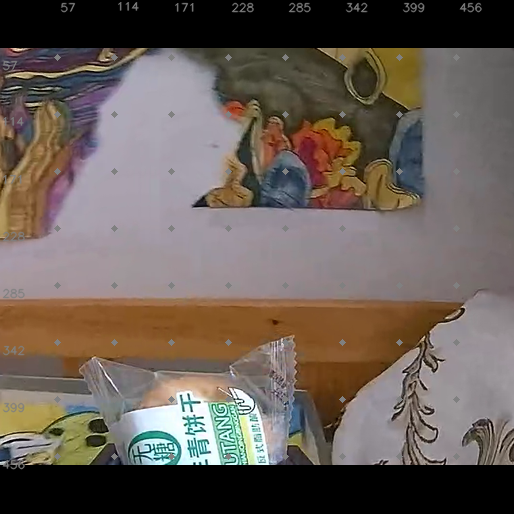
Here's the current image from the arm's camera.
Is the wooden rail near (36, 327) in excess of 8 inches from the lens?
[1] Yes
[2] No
[1] Yes
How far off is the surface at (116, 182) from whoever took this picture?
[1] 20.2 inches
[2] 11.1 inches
[1] 20.2 inches
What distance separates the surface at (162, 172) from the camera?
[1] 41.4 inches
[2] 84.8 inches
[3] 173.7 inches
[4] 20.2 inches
[4] 20.2 inches
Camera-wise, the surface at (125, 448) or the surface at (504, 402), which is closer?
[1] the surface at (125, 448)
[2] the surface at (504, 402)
[1] the surface at (125, 448)
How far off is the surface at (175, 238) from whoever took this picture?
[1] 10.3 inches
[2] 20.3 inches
[2] 20.3 inches
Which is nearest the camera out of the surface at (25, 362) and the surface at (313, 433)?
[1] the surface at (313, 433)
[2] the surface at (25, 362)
[1] the surface at (313, 433)
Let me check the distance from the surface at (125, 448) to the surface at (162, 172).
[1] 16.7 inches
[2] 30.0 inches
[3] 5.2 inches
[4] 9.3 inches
[1] 16.7 inches
